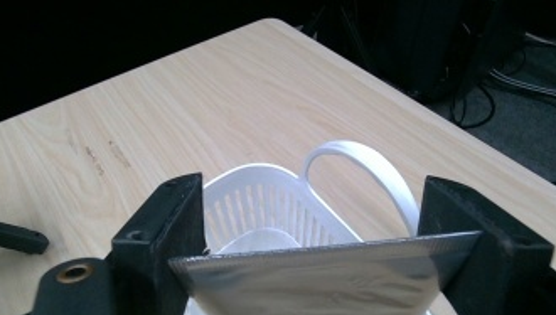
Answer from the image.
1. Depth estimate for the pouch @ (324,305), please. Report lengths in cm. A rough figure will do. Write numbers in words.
Eight centimetres.
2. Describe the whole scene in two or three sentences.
A black gripper holds a shiny silver packet between its two fingers above a light wood-grain table. Behind the packet is a white slotted basket with a looped handle. The area beyond the table is dark, with some cables visible on the right.
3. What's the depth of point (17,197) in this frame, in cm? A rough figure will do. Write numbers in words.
Thirty-five centimetres.
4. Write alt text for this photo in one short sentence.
A black gripper holds a silver packet in front of a white basket on a wooden table.
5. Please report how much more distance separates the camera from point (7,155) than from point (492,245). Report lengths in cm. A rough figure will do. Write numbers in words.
Thirty-two centimetres.
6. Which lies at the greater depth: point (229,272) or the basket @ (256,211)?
The basket @ (256,211).
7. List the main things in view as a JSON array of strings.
["black gripper fingers", "silver packet", "white basket with handle", "light wood-grain table", "cables"]
